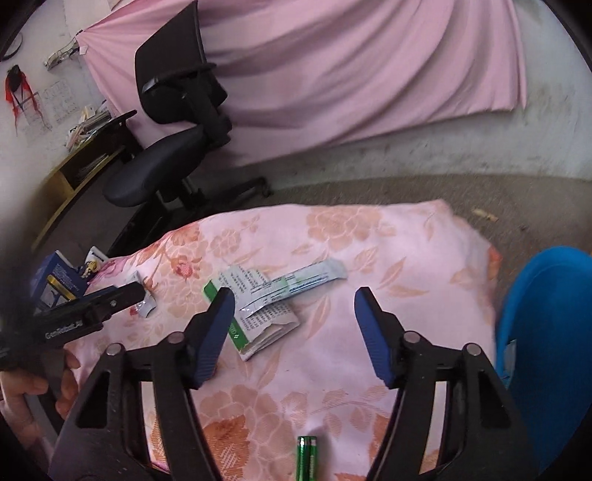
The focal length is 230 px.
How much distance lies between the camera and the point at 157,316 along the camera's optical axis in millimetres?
168

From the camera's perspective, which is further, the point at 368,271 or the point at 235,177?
the point at 235,177

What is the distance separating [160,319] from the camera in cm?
16.6

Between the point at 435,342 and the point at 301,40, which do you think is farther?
the point at 301,40

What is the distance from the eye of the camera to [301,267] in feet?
0.557

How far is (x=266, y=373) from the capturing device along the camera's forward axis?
0.119 m

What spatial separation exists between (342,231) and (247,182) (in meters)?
0.965

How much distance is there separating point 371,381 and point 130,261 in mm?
310

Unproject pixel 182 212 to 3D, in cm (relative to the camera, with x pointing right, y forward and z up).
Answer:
(-65.7, 124.6, 13.6)

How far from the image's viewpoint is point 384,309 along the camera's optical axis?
0.414 feet

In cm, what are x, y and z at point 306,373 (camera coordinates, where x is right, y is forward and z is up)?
(0.8, 11.3, -7.9)

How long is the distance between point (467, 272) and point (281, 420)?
0.152 m

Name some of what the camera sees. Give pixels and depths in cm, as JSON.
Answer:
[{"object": "folded leaflets", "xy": [264, 313], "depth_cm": 14.5}]

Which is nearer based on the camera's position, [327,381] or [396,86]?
[327,381]

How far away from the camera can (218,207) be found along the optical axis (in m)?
0.890

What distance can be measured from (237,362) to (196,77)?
0.626 metres

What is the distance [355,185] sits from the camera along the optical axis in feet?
3.293

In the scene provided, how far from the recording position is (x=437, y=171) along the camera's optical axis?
887 millimetres
